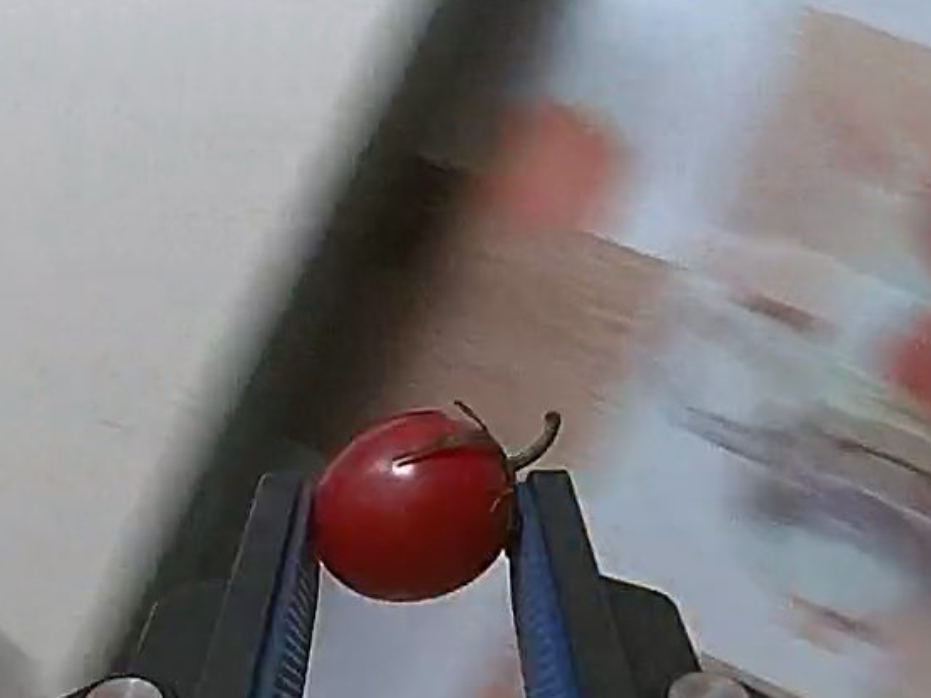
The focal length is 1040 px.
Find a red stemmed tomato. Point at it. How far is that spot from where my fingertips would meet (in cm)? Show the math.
Where the fingertips would meet: pixel (416, 532), depth ≈ 12.9 cm
Red stemmed tomato: pixel (418, 499), depth ≈ 11.3 cm
Forward = object depth − fingertip depth = 11.3 − 12.9 = -1.6 cm
Right of the fingertips ≈ 0.0 cm
Down from the fingertips ≈ -0.9 cm
Total distance = √(forward² + right² + down²) = √((-1.6)² + 0.0² + (-0.9)²) = 1.8 cm
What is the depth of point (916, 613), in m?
0.160
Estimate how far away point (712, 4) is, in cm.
20.9
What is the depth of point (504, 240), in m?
0.209
